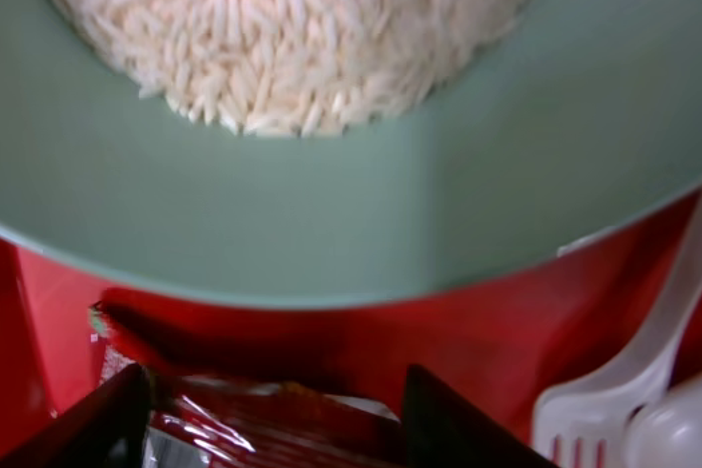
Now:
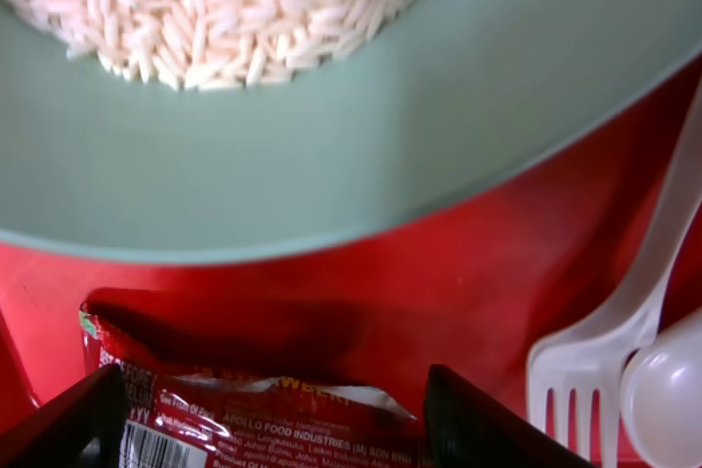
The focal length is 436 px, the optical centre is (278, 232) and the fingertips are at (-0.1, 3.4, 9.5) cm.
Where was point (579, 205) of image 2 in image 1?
[594, 267]
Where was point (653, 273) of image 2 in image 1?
[661, 336]
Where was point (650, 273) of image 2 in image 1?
[659, 336]
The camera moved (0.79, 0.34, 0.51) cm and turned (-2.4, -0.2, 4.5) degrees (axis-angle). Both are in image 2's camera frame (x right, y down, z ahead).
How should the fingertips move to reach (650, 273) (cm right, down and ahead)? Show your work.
Match in image 1: (659, 336)
Lens distortion: small
With the camera's turn undone = (659, 336) rotated by (2.4, 0.2, -4.5) degrees = (665, 287)
Disparity in x = 665 - 650 = 15 px
Pixels from centre = 665 - 278 = 387 px
Depth = (focal length * move right - pixels from centre * move ahead) / disparity = (436 * 0.79 - 387 * 0.51) / 15 = (344.44 - 197.37) / 15 = 147.07 / 15 = 9.8 cm
Right of the camera = (x - centre x) * depth / focal length = (650 - 278) * 9.8 / 436 = 8.4 cm
Down from the camera = (y - centre y) * depth / focal length = (273 - 232) * 9.8 / 436 = 0.9 cm
Offset = (right, down, depth) - fingertips = (8.4, 0.9, 9.8) - (-0.1, 3.4, 9.5) = (8.5, -2.5, 0.3) cm
Between the fingers? no
